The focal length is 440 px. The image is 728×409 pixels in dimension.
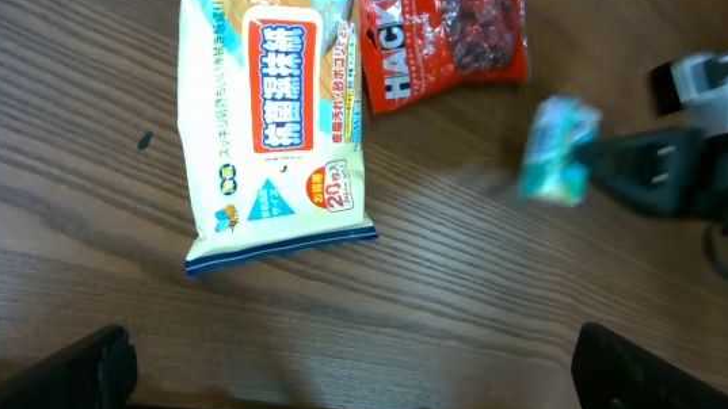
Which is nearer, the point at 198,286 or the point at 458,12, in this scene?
the point at 198,286

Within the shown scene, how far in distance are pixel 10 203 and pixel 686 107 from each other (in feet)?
1.53

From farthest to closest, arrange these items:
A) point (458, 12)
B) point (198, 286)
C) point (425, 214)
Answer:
point (425, 214) → point (458, 12) → point (198, 286)

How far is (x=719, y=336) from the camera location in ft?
2.12

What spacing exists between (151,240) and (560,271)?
0.40m

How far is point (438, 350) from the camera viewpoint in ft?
1.34

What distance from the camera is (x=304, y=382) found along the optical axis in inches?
13.75

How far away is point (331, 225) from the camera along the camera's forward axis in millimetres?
312

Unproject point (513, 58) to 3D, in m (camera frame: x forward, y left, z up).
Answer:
(0.368, -0.125, 0.123)

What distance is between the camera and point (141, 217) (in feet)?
0.92

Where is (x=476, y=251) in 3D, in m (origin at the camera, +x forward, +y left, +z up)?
(0.414, -0.104, -0.043)

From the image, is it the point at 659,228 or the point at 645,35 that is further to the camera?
the point at 659,228

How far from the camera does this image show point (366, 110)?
34.3 cm

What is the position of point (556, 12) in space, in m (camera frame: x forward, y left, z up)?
(0.421, -0.186, 0.185)

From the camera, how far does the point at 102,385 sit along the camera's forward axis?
84 millimetres

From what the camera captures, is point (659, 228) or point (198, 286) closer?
point (198, 286)

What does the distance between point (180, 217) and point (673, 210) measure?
13.48 inches

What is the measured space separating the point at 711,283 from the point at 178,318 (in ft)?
2.26

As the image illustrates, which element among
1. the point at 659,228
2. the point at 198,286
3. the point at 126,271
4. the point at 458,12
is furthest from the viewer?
the point at 659,228

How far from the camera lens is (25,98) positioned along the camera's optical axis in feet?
0.79

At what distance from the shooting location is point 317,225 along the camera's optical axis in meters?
0.31

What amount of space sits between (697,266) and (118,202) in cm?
68.8

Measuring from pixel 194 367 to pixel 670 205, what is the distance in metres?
0.36
